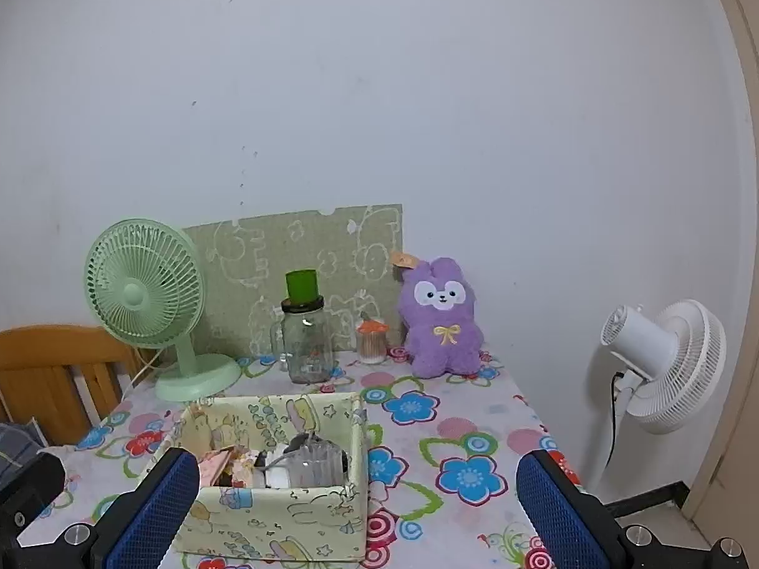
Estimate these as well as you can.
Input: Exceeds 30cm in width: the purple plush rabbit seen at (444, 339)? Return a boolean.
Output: false
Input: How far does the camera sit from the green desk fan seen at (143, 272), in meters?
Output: 0.499m
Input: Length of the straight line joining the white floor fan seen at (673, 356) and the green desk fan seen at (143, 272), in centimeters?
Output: 94.3cm
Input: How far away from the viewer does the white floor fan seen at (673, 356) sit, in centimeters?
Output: 56.1cm
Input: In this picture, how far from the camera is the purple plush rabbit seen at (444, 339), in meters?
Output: 0.622m
